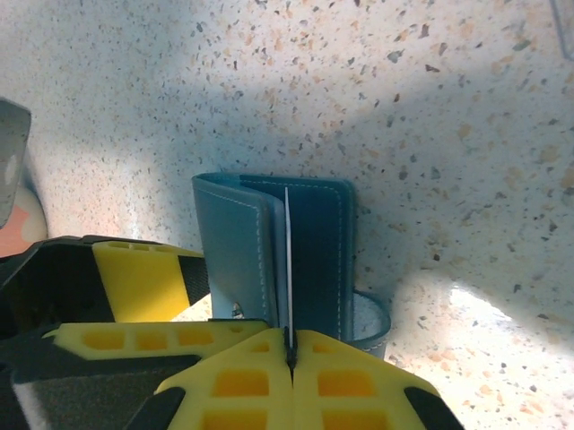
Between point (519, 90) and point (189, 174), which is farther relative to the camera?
point (189, 174)

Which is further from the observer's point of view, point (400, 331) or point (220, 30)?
point (220, 30)

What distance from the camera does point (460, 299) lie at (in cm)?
10.5

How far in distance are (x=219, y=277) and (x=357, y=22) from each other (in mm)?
112

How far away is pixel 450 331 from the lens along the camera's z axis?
10.9 cm

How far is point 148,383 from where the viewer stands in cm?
7.9

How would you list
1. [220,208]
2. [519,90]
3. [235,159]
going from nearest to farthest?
1. [519,90]
2. [220,208]
3. [235,159]

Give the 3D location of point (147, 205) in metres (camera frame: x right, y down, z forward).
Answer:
(-0.094, -0.009, 0.233)

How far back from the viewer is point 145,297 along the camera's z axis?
0.176m

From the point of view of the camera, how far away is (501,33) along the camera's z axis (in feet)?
0.273

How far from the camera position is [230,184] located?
14.6 centimetres

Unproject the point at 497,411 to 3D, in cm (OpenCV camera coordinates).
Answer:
(6.3, 5.8, 10.5)

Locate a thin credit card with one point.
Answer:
[288, 260]

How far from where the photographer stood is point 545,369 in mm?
93

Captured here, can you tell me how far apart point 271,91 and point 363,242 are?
0.223 feet

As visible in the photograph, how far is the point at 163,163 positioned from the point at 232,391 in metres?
0.164

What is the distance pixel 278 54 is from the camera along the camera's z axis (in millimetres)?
130
